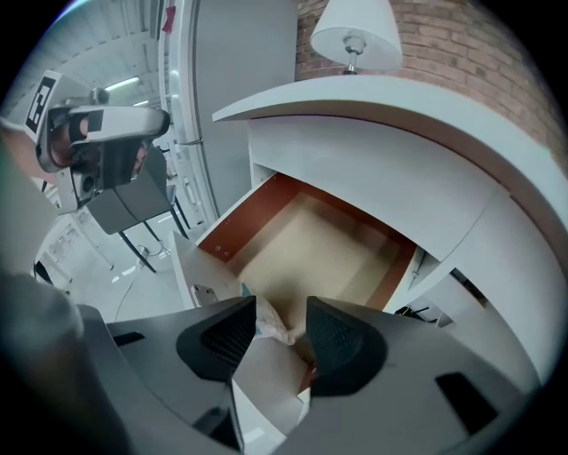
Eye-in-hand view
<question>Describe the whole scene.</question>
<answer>A wide-angle view past dark gripper jaws shows white furniture with an open drawer that has a beige bottom. A lamp stands on top in front of a brick wall. On the left are another piece of robotic or gripper equipment, a tall grey panel and a bright room with a white floor.</answer>
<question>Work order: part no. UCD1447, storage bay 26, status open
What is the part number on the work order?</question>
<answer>UCD1447</answer>
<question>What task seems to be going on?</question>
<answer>The gripper seems to be handling a pale, crumpled item at the open drawer.</answer>
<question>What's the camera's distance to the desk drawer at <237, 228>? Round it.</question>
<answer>I'd say 10 inches.</answer>
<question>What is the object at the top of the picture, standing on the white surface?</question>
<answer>A lamp with a white shade</answer>
